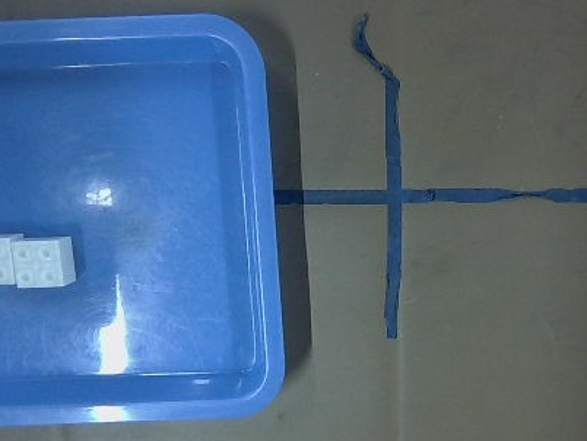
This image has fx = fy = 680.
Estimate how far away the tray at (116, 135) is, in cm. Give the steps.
Real span ≈ 26.2 cm
Edges: (90, 19), (104, 421)
Apparent span = sqrt((104 - 90)^2 + (421 - 19)^2) = 402 px
Distance = focal length * real span / apparent span = 680 * 26.2 / 402 = 44.3 cm
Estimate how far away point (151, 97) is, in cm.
45.3
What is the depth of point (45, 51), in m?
0.433
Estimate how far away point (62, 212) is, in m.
0.468
